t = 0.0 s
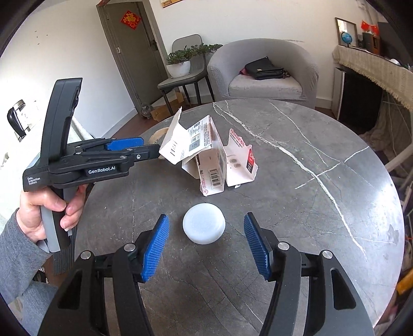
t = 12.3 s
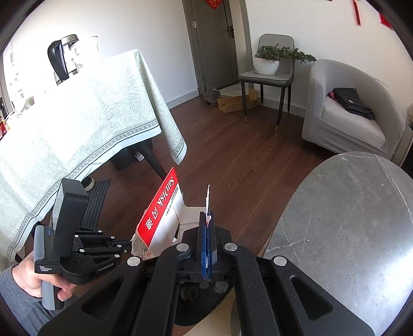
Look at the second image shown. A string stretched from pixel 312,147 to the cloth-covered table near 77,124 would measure 1321 millimeters.
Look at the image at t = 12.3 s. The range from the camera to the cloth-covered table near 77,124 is 303 millimeters.
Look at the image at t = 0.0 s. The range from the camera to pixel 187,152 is 175 millimeters.
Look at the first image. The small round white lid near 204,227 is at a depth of 125 millimeters.
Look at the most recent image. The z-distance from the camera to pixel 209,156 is 1053 millimeters.
